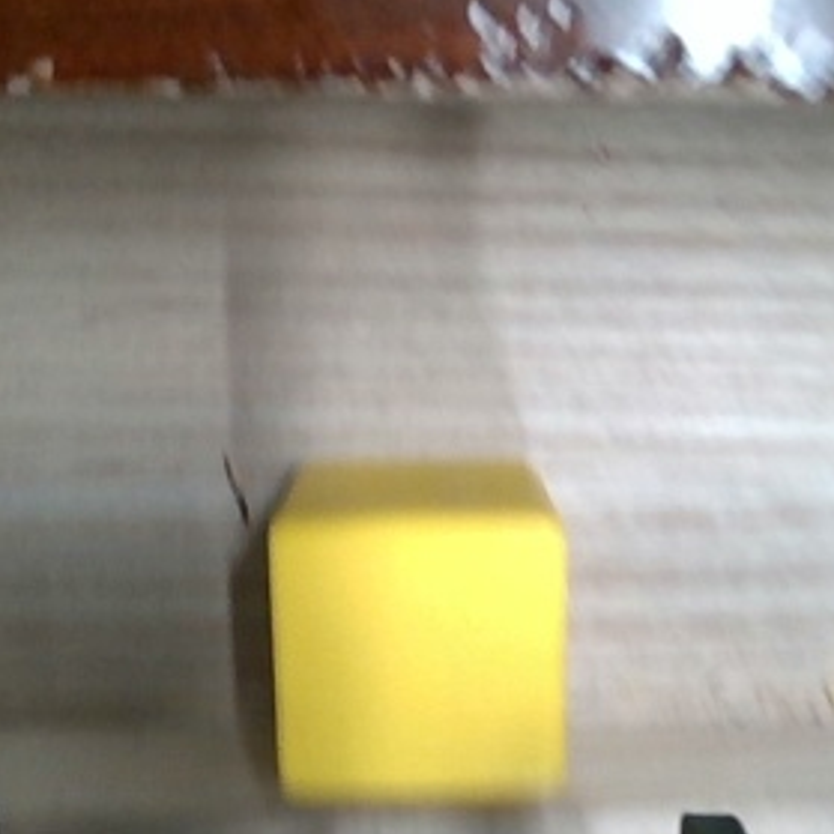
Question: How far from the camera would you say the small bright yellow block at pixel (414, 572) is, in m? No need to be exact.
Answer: 0.19

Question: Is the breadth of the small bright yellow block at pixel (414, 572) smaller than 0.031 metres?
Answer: Nope

